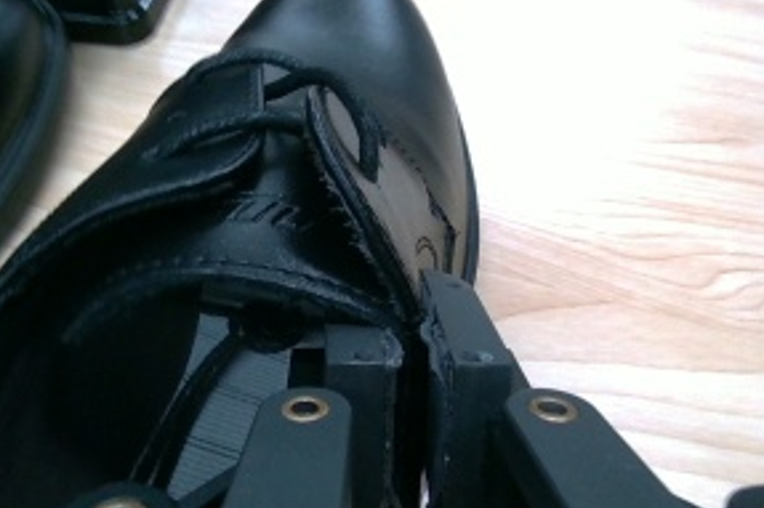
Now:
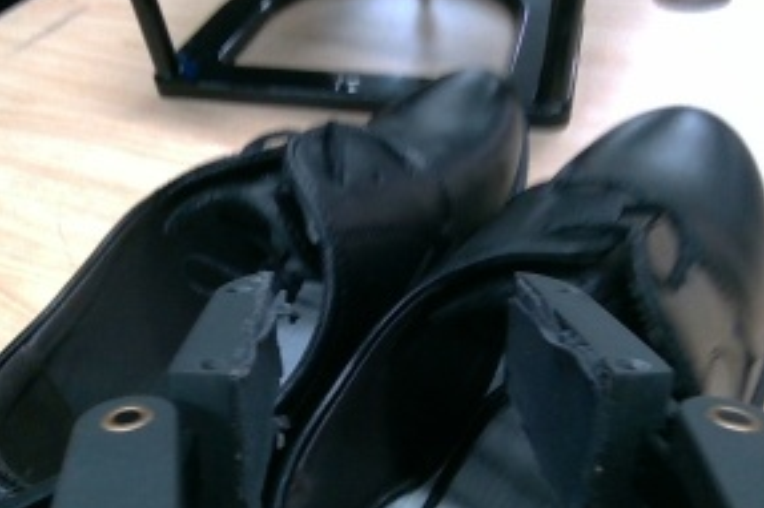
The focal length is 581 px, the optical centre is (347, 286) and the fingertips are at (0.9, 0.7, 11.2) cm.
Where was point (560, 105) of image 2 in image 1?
[135, 8]
